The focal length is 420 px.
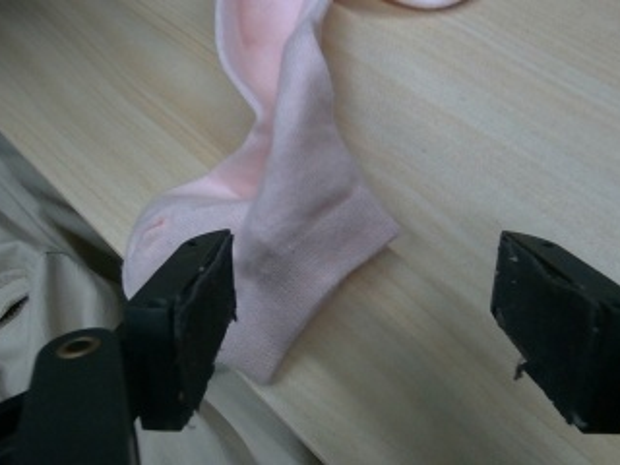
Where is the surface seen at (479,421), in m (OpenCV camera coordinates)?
(0.046, 0.051, 0.112)

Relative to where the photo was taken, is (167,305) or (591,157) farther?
(591,157)

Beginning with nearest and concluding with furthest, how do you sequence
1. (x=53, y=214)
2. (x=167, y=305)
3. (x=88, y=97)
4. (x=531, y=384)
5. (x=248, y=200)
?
1. (x=167, y=305)
2. (x=531, y=384)
3. (x=248, y=200)
4. (x=88, y=97)
5. (x=53, y=214)

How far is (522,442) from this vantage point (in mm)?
108

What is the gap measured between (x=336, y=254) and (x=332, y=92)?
0.182 feet

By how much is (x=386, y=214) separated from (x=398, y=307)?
0.028 m

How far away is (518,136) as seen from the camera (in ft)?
0.427

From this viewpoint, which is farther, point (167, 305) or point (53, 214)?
point (53, 214)

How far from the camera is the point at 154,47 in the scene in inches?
6.69

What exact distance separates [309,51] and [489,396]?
11.9 cm

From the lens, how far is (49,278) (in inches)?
7.66

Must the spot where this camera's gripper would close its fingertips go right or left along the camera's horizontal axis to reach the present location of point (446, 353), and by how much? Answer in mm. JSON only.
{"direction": "right", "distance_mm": 25}

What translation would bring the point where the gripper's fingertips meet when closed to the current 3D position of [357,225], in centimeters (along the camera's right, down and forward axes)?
(0.1, -0.8, 1.4)

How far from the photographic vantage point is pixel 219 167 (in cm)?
14.4

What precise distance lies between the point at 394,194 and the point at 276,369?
6.5cm

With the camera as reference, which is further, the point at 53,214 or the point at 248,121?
the point at 53,214

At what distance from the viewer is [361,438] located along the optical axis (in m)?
0.117

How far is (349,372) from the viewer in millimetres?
122

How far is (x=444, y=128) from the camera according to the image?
0.136 metres

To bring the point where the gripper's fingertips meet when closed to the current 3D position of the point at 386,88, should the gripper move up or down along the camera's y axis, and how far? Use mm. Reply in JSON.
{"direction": "up", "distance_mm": 56}

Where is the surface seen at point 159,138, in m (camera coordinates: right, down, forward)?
(-0.055, -0.035, 0.158)

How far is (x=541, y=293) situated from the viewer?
0.076 metres

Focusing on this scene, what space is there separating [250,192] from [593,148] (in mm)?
108

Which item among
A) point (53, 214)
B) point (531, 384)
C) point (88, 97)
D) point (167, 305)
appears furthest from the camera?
point (53, 214)

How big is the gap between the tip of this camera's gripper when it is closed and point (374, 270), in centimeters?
1.8

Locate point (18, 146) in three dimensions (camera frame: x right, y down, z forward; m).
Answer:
(-0.116, -0.034, 0.171)
